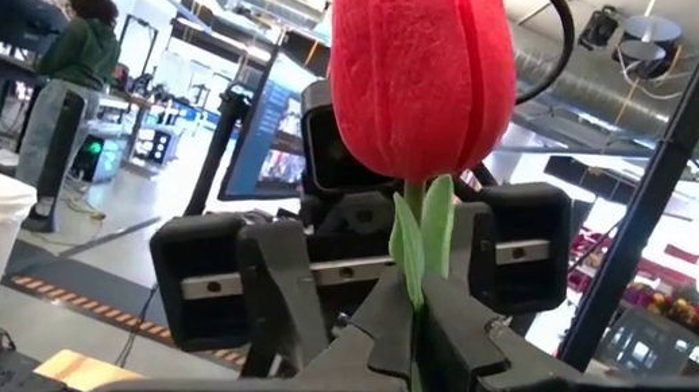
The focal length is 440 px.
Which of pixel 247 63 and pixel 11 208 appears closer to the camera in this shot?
pixel 11 208

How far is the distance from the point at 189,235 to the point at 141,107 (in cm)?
559.8

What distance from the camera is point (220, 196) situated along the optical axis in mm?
1127

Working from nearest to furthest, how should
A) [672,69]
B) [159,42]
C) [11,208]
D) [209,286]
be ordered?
[209,286] → [11,208] → [672,69] → [159,42]

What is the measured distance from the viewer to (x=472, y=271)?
0.562 feet

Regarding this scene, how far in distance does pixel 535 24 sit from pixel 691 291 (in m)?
2.682

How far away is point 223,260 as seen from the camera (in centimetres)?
19.0

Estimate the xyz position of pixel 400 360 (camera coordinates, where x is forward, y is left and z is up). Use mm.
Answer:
(62, -7, -24)

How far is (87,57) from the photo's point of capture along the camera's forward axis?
3249mm

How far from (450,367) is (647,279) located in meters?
4.493

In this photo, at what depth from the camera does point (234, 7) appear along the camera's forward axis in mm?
5293

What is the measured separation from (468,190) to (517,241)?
0.111 ft

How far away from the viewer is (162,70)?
5185 millimetres

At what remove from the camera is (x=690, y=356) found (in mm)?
2931

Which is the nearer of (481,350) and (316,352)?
(481,350)

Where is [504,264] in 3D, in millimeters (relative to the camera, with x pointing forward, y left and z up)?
(202, -73, -33)

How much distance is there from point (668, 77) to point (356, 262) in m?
4.238

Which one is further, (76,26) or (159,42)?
(159,42)

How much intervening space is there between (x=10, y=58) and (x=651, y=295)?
17.581 ft

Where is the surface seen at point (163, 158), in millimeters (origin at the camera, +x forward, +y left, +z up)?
(5410, 2247, 451)

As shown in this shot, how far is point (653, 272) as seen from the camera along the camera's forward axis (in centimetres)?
378.8

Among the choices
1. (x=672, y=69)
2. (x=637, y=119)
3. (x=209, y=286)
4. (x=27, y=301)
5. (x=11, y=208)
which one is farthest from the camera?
(x=637, y=119)

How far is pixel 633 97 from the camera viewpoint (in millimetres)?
3694
